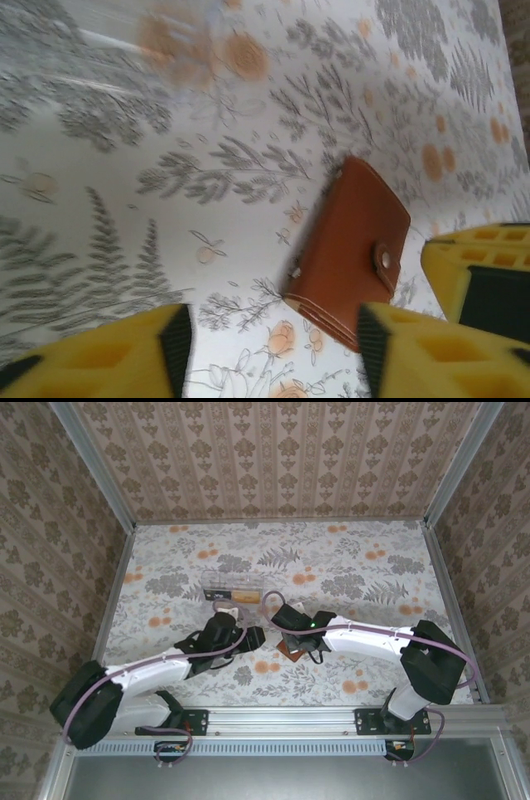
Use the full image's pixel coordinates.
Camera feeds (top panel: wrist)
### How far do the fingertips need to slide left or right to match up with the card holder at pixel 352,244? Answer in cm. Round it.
right 5 centimeters

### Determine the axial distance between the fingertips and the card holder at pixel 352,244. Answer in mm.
97 millimeters

